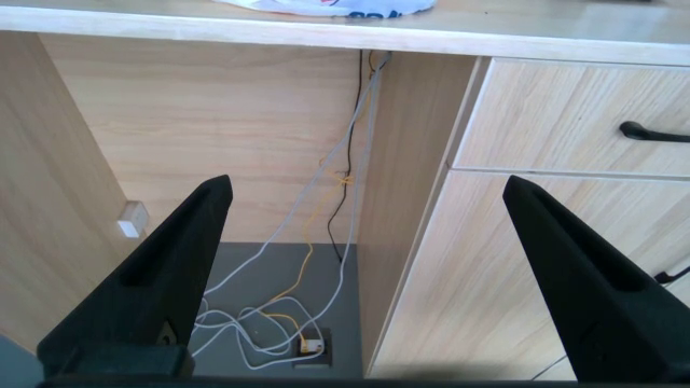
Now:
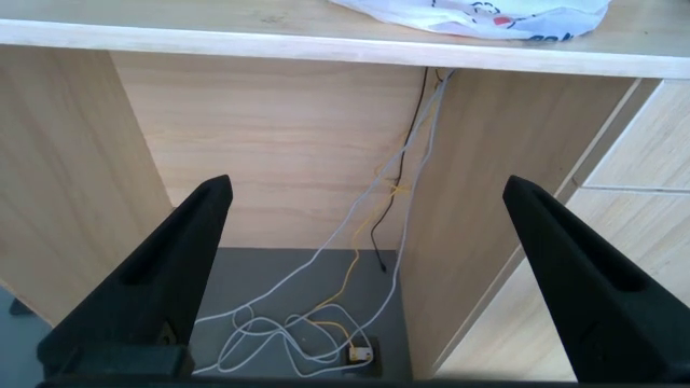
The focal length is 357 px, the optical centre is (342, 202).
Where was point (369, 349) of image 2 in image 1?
[320, 341]
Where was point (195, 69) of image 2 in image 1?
[131, 61]
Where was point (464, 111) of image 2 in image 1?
[391, 101]
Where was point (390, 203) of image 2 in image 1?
[344, 196]
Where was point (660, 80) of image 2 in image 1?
[490, 58]
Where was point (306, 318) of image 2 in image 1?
[260, 311]
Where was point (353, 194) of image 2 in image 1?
[305, 187]
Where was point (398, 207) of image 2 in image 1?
[351, 200]
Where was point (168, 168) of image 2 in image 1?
[118, 161]
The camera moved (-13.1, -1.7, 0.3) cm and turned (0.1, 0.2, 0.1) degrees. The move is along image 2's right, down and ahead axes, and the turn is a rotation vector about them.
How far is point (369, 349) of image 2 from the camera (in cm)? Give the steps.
Match in image 1: (320, 341)
Lens distortion: small
Without the rotation = (320, 341) rotated by (-0.1, -0.2, -0.1) degrees = (319, 342)
Disparity in x = 319 - 369 = -50 px
Pixels from centre = 319 - 342 = -23 px
Depth = (focal length * move right - pixels from centre * move ahead) / disparity = (357 * (-13.1) - (-23) * 0.3) / (-50) = (-4676.7 - (-6.9)) / (-50) = -4669.8 / (-50) = 93.4 cm
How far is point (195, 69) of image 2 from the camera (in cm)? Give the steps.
Match in image 1: (131, 61)
Lens distortion: small
Without the rotation = (131, 61) rotated by (-0.1, -0.2, -0.1) degrees = (129, 62)
Disparity in x = 129 - 195 = -66 px
Pixels from centre = 129 - 342 = -213 px
Depth = (focal length * move right - pixels from centre * move ahead) / disparity = (357 * (-13.1) - (-213) * 0.3) / (-66) = (-4676.7 - (-63.9)) / (-66) = -4612.8 / (-66) = 69.9 cm
